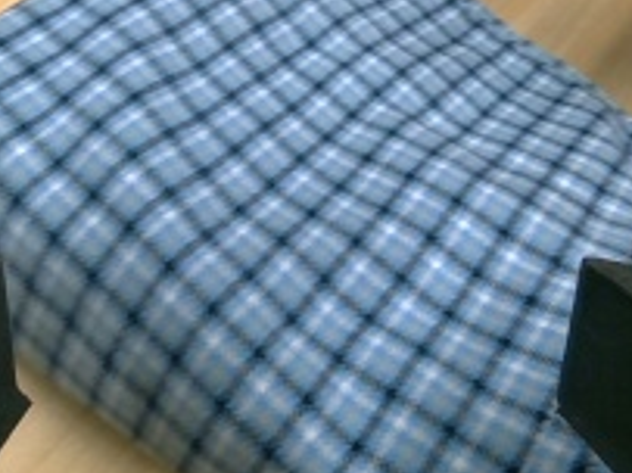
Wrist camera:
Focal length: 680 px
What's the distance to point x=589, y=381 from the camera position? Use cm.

9.5 cm

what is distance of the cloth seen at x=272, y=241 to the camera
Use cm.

13.0 cm

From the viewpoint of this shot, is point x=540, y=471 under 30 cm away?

yes

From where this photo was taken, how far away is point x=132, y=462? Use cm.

13.8 cm

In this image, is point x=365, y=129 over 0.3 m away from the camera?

no

